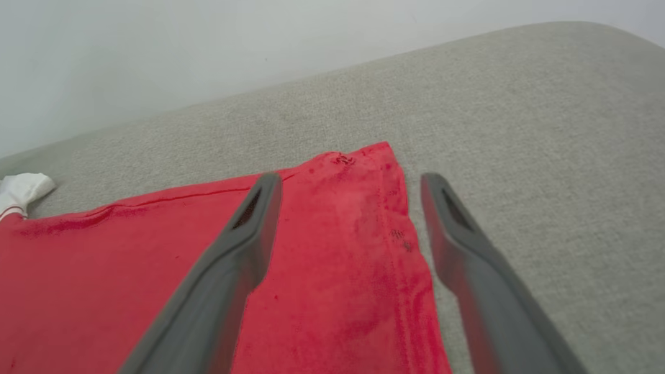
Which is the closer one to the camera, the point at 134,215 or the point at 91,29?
the point at 134,215

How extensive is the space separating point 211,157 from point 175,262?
10.5 cm

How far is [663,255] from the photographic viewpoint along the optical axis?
0.152 metres

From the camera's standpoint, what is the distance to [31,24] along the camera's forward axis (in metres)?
0.473

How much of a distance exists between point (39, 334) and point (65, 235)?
0.248ft

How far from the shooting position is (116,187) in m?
0.288

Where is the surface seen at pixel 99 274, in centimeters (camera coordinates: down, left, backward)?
(5.2, 13.8, -21.5)

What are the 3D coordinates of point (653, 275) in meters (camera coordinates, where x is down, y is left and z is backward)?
(0.039, -0.141, -0.148)

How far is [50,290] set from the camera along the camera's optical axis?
216 mm

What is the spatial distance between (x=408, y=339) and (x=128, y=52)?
1.808ft

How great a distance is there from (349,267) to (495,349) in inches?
4.40

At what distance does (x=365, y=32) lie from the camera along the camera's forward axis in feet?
1.662

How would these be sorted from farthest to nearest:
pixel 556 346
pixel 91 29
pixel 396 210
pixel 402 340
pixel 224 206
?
pixel 91 29, pixel 224 206, pixel 396 210, pixel 402 340, pixel 556 346

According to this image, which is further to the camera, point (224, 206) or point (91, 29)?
point (91, 29)

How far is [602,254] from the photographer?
15.9cm

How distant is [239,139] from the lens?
29.8cm

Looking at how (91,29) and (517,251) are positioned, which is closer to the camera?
(517,251)

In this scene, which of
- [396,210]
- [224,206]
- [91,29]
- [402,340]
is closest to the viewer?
[402,340]

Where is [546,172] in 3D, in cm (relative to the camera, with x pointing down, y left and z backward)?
(-0.8, -12.4, -19.8)

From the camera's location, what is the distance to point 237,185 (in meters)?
0.241

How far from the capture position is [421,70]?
0.322 m

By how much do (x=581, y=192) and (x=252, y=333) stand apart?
18.2 cm

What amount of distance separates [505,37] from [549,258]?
0.864 feet
